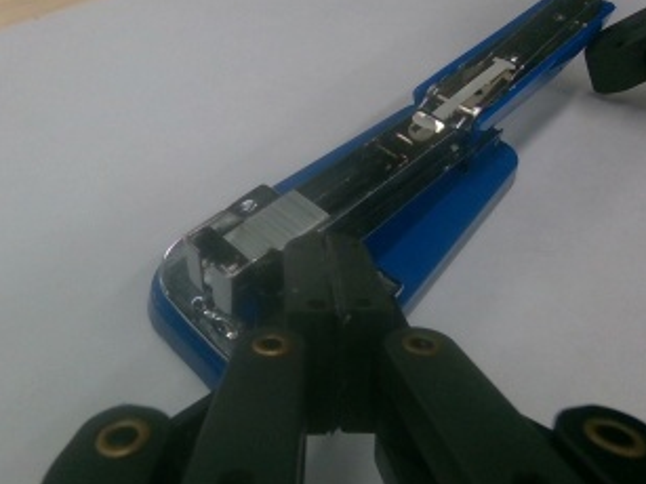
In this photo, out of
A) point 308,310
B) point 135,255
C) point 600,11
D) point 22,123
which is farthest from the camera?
point 600,11

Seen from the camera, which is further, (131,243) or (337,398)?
(131,243)

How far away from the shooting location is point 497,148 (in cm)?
17.0

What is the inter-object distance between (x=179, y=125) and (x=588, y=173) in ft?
0.524

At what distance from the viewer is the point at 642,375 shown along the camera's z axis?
132mm

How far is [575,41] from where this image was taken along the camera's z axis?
18.7 centimetres

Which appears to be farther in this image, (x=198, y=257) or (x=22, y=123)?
(x=22, y=123)

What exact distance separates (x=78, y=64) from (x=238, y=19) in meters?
0.085

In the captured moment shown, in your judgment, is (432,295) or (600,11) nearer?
(432,295)

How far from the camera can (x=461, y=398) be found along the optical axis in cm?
6.2

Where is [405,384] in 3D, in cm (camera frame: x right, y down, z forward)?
(1.1, 2.0, 6.5)

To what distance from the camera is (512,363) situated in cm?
12.9

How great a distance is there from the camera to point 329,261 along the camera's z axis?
0.285ft

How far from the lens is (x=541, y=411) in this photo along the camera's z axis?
12.0 cm

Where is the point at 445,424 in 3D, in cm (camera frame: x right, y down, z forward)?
(1.5, 2.2, 5.8)

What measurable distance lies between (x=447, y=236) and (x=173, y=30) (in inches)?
6.88

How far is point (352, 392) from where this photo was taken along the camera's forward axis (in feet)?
0.254

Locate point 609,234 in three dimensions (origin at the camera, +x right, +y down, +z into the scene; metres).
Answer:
(0.097, -0.002, 0.166)

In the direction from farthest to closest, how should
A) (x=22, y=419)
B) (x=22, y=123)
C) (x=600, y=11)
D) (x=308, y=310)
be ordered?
(x=600, y=11), (x=22, y=123), (x=22, y=419), (x=308, y=310)

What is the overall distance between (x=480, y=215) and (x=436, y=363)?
0.321 ft

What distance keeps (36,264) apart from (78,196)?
0.029 meters

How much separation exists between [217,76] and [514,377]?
0.546 ft

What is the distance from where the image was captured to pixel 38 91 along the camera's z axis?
18.3 centimetres
